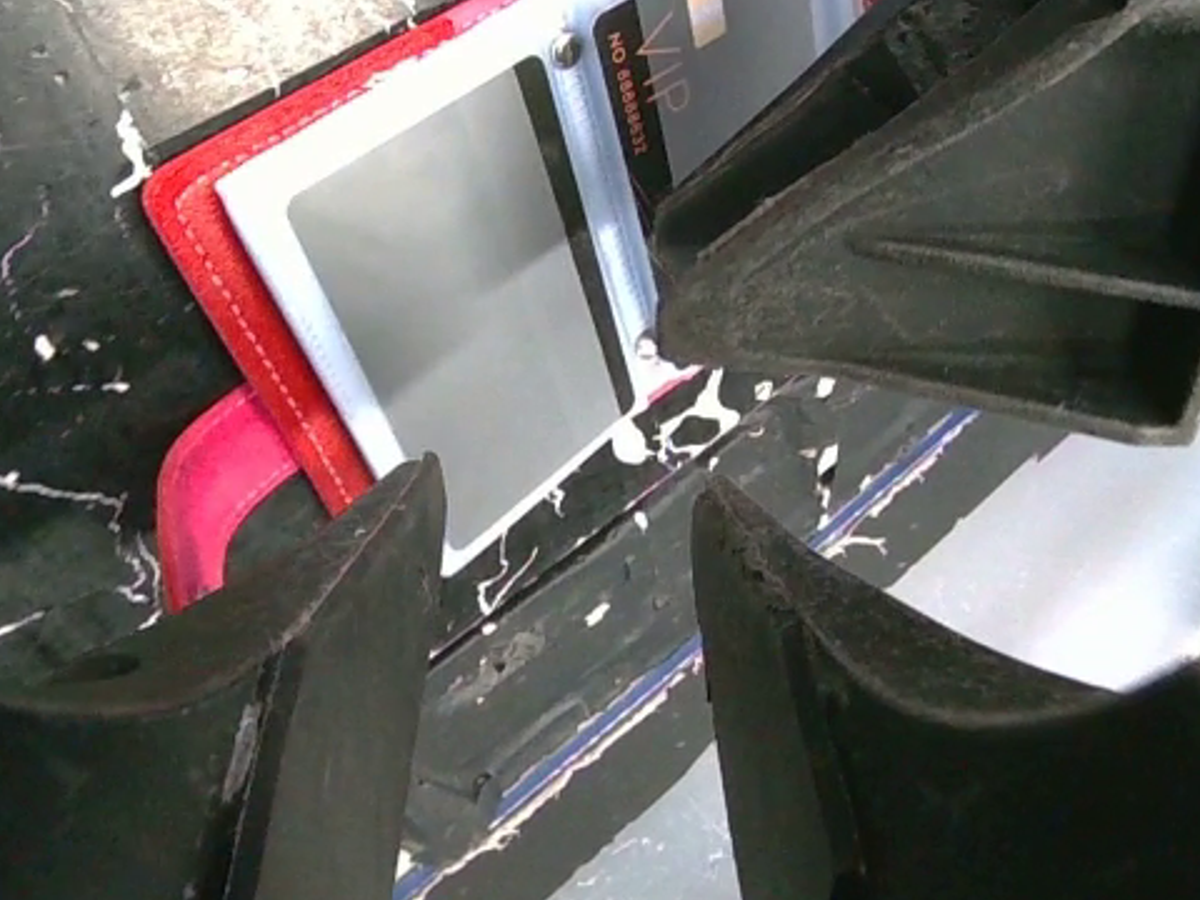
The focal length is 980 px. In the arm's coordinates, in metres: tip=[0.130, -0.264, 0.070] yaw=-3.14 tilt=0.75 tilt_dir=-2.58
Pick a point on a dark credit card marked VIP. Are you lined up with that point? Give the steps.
Dark credit card marked VIP: at (731, 43)
Spot straight below the gripper: (418, 373)
Gap right in the image ≈ 0.073 m
Gap up in the image ≈ 0.050 m
Image right, in the arm's axes = (cos(yaw), sin(yaw)) = (cos(-3.14), sin(-3.14)) = (-1.000, -0.002)
Image up, in the arm's axes = (-sin(yaw), cos(yaw)) = (0.002, -1.000)
Move = gap right × image right + gap up × image up = 0.073 × (-1.000, -0.002) + 0.050 × (0.002, -1.000) = (-0.073, -0.050) m
Target = tip + move = (0.130, -0.264) + (-0.073, -0.050) = (0.057, -0.314) m
Distance to move = √((-0.073)² + (-0.050)²) = 0.088 m
Lined up (within 0.02 m)? 0.088 ≥ 0.02, so no
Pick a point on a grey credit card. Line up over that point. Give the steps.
Grey credit card: at (456, 268)
Spot straight below the gripper: (418, 373)
Gap right in the image ≈ 0.010 m
Gap up in the image ≈ 0.018 m
Image right, in the arm's axes = (cos(yaw), sin(yaw)) = (cos(-3.14), sin(-3.14)) = (-1.000, -0.002)
Image up, in the arm's axes = (-sin(yaw), cos(yaw)) = (0.002, -1.000)
Move = gap right × image right + gap up × image up = 0.010 × (-1.000, -0.002) + 0.018 × (0.002, -1.000) = (-0.010, -0.018) m
Target = tip + move = (0.130, -0.264) + (-0.010, -0.018) = (0.120, -0.282) m
Distance to move = √((-0.010)² + (-0.018)²) = 0.021 m
Lined up before the move (within 0.02 m)? 0.021 ≥ 0.02, so no
